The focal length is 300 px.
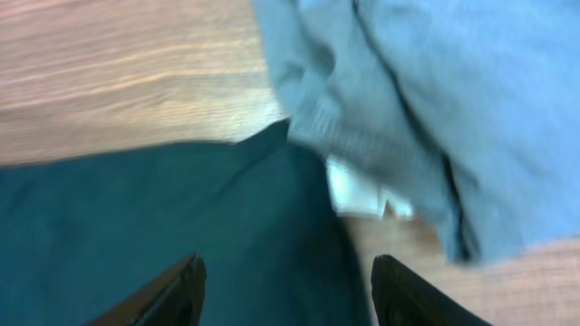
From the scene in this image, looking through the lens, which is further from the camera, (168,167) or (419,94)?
(168,167)

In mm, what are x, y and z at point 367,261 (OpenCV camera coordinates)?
(55, 69, 203)

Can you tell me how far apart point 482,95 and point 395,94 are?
0.105 ft

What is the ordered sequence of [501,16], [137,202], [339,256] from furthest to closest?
1. [137,202]
2. [339,256]
3. [501,16]

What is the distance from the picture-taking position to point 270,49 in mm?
157

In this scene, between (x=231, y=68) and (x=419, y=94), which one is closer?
(x=419, y=94)

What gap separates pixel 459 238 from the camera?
0.139 meters

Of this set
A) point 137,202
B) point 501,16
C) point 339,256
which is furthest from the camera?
point 137,202

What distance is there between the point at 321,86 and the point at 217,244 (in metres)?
0.142

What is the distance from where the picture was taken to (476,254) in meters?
0.131

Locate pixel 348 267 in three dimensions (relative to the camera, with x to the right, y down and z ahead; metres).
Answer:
(0.042, 0.073, 0.203)

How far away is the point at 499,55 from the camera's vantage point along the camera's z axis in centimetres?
11.3

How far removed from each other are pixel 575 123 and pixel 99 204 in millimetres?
290

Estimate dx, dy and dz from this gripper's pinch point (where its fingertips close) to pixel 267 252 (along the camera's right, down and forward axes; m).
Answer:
(-0.014, 0.030, 0.116)

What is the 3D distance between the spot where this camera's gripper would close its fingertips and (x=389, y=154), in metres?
0.072

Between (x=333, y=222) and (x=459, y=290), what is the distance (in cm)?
9.4

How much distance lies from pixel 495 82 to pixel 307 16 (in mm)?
82

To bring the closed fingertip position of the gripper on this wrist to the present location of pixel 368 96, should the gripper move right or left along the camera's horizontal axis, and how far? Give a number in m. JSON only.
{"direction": "right", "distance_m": 0.035}

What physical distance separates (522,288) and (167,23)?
0.318 m

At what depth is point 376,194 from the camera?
17.8 centimetres

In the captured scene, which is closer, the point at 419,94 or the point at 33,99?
the point at 419,94

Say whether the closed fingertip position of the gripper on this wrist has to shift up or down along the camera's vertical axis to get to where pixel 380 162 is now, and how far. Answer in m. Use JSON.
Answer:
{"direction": "up", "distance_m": 0.034}

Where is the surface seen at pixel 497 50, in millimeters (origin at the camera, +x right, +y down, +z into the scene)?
(82, -43, 113)

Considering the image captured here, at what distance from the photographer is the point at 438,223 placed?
14.3cm

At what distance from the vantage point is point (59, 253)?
23.0 cm

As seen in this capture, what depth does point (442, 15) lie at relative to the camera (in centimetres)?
11.3

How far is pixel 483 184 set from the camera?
115 millimetres
